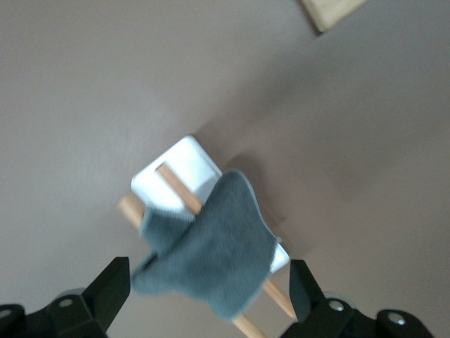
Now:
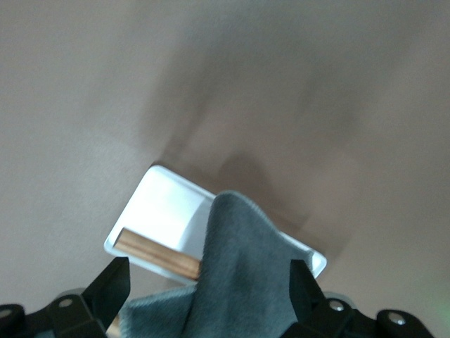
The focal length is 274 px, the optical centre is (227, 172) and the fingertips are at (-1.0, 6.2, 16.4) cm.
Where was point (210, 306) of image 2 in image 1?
[202, 230]
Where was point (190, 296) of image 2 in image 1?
[189, 223]
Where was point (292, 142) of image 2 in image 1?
[292, 156]
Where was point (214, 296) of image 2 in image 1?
[205, 226]
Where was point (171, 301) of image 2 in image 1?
[177, 219]
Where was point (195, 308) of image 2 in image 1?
[191, 229]
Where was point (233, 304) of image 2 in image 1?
[216, 238]
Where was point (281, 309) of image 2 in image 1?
[245, 259]
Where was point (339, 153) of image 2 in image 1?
[324, 178]
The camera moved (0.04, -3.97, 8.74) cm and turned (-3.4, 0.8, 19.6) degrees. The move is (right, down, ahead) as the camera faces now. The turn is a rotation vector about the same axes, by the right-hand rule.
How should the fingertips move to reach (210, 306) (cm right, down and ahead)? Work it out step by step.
In image 1: (202, 230)
Lens distortion: small
Corrected for the turn = (202, 230) rotated by (3.4, -0.8, -19.6) degrees = (216, 219)
Parallax in y = 219 - 306 = -87 px
Pixels from centre = 219 - 172 = 47 px
Depth = (focal length * move down - pixels from centre * move ahead) / parallax = (274 * (-3.97) - 47 * 8.74) / (-87) = (-1087.78 - 410.78) / (-87) = -1498.56 / (-87) = 17.2 cm
Right of the camera = (x - centre x) * depth / focal length = (210 - 227) * 17.2 / 274 = -1.1 cm
Down from the camera = (y - centre y) * depth / focal length = (306 - 172) * 17.2 / 274 = 8.4 cm
Offset = (right, down, depth) - fingertips = (-1.1, 8.4, 17.2) - (-1.0, 6.2, 16.4) = (-0.1, 2.2, 0.8) cm
Between the fingers? no
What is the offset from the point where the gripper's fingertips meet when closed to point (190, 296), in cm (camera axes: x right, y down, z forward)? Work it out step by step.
In image 1: (189, 223)
Lens distortion: small
Corrected for the turn = (189, 223) rotated by (3.4, -0.8, -19.6) degrees = (202, 217)
Parallax in y = 217 - 296 = -79 px
Pixels from centre = 217 - 172 = 45 px
Depth = (focal length * move down - pixels from centre * move ahead) / parallax = (274 * (-3.97) - 45 * 8.74) / (-79) = (-1087.78 - 393.3) / (-79) = -1481.08 / (-79) = 18.7 cm
Right of the camera ~ -2.6 cm
Down from the camera ~ 8.6 cm
Offset = (right, down, depth) - fingertips = (-2.6, 8.6, 18.7) - (-1.0, 6.2, 16.4) = (-1.6, 2.4, 2.3) cm
Between the fingers? no
